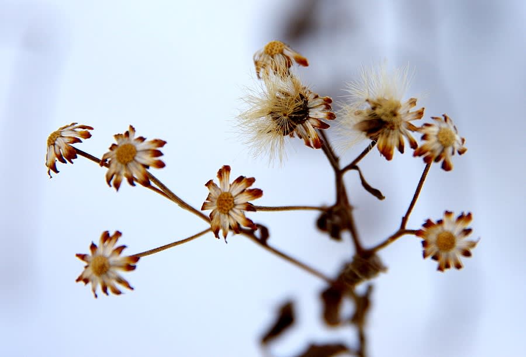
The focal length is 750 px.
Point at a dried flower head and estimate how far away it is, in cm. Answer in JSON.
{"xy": [381, 110], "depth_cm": 12.3}
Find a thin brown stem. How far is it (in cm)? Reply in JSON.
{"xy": [107, 165], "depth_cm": 12.3}
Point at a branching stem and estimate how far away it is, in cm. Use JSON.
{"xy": [172, 244], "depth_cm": 11.9}
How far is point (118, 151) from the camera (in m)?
0.12
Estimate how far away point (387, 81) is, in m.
0.13
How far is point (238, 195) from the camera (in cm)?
12.1
